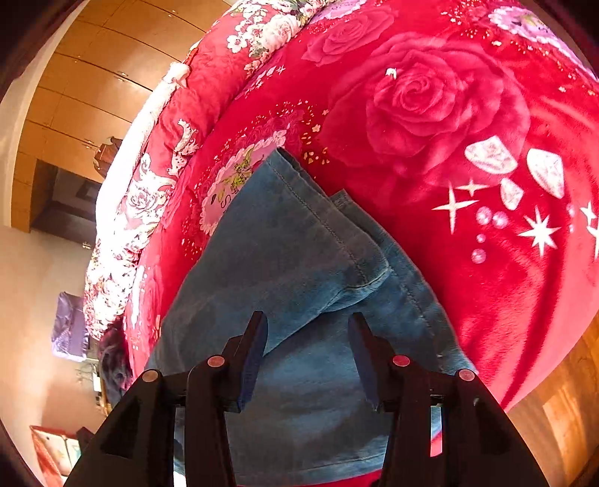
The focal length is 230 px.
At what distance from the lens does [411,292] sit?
0.417 ft

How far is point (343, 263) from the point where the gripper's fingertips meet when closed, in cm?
4.5

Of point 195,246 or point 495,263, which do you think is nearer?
point 495,263

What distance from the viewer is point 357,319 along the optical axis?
0.109 metres

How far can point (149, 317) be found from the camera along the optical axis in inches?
19.13

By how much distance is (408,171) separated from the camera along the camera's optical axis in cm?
15.8

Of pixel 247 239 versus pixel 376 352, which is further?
pixel 247 239

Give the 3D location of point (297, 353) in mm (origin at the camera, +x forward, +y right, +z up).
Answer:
(167, -7, -73)

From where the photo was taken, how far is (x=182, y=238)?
420mm

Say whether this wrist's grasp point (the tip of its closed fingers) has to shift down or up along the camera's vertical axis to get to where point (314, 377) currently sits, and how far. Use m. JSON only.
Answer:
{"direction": "down", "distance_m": 0.052}

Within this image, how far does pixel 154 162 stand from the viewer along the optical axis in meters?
0.482

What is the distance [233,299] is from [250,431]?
0.133 m

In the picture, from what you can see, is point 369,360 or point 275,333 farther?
point 275,333

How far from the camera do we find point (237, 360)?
3.12 inches

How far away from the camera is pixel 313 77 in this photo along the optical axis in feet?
0.938

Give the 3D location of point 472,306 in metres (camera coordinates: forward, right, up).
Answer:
(0.109, 0.100, -0.029)

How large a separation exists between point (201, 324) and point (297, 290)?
0.124 m

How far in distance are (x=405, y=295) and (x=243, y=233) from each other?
0.160m

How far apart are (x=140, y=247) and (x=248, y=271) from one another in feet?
2.256

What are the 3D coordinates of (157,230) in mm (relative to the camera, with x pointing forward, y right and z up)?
(591, -450, 84)

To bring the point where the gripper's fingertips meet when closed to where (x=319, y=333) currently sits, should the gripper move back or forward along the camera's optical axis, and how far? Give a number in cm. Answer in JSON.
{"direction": "forward", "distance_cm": 3.3}

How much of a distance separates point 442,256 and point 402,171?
0.076 metres

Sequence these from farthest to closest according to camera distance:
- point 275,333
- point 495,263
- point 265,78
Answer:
point 265,78
point 275,333
point 495,263

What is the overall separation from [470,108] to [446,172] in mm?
76

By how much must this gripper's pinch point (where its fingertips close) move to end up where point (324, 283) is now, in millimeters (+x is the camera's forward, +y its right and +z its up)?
(22, 11, 20)

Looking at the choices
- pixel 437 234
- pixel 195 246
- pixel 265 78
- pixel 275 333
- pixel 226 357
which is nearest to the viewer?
pixel 226 357

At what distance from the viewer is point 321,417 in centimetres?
14.2
